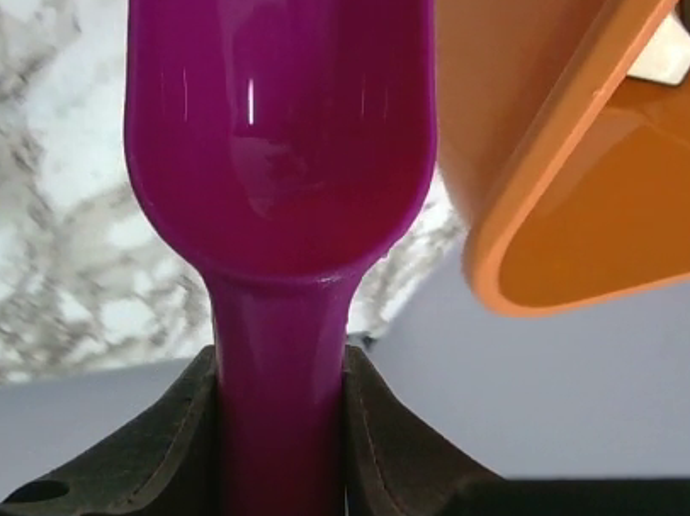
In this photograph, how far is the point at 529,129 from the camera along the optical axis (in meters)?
0.190

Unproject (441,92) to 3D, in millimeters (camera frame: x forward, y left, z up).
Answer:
(243, -34, 60)

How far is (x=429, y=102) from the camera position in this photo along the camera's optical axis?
111 millimetres

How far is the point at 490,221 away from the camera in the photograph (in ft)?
0.697

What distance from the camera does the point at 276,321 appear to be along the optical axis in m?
0.110

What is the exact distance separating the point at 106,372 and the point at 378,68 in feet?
1.582

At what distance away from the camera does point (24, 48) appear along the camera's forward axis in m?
0.278

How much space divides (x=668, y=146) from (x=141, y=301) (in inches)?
13.67

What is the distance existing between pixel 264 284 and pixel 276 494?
3.5cm

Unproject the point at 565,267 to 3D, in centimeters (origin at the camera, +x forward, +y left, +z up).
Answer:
(29.7, -9.6, -0.4)

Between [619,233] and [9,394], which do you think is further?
[9,394]

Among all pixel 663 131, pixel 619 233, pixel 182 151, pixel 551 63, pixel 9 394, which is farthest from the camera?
pixel 9 394

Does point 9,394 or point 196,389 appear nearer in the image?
point 196,389

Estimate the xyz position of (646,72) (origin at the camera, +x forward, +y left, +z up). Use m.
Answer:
(0.380, -0.168, 0.104)

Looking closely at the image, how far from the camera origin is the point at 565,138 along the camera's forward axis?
0.181m

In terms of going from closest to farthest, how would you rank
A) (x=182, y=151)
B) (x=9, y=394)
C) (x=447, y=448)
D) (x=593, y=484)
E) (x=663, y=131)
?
(x=593, y=484)
(x=447, y=448)
(x=182, y=151)
(x=663, y=131)
(x=9, y=394)

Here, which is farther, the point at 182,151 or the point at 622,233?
the point at 622,233

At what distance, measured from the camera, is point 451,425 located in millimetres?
615

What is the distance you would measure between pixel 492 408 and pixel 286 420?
1.619ft

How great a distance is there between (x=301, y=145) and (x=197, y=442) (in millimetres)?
50

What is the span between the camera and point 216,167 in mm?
109

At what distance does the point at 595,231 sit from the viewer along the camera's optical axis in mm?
320

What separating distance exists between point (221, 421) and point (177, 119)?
0.050 meters
